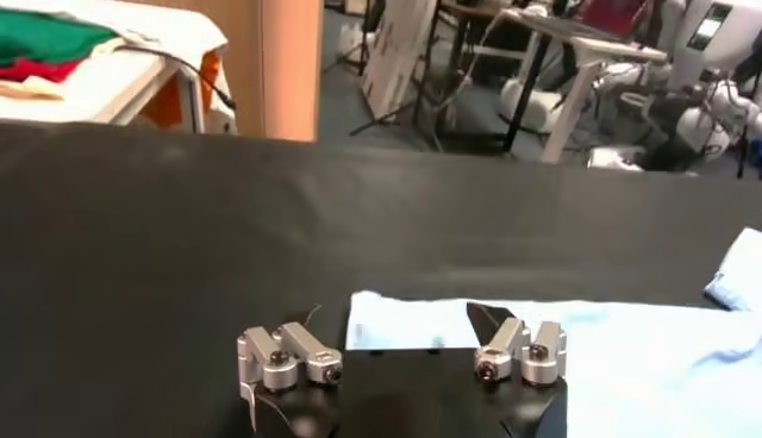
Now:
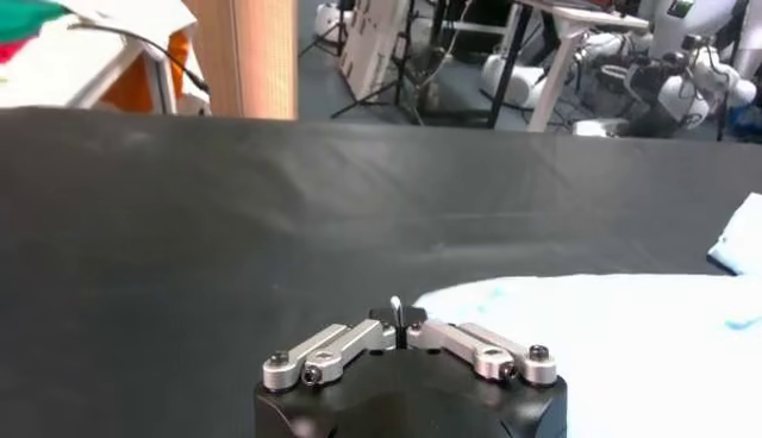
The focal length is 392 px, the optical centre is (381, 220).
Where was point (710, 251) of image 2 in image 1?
[706, 287]
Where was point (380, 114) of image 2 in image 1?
[398, 134]
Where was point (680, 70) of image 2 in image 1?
[698, 102]
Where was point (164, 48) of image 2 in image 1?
[197, 68]
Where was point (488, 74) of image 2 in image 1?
[506, 98]
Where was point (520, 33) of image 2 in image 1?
[539, 60]
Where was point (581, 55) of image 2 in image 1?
[599, 83]
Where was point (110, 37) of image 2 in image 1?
[149, 58]
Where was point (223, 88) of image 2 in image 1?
[247, 104]
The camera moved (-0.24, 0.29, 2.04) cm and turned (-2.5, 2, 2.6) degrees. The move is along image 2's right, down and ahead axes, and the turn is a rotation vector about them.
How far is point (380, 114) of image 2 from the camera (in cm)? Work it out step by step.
Match in image 1: (398, 134)
Lens distortion: small
With the camera's turn undone = (398, 134) rotated by (2.5, -2, -2.6) degrees = (380, 116)
Parallax in y = 116 - 114 = 2 px, too small to triangulate
Depth by eye ~ 232.5 cm
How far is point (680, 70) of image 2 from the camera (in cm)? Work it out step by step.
Match in image 1: (698, 102)
Lens distortion: small
With the camera's turn undone = (698, 102) rotated by (2.5, -2, -2.6) degrees = (674, 73)
Parallax in x = 674 - 680 = -6 px, too small to triangulate
Depth by eye ~ 128.5 cm
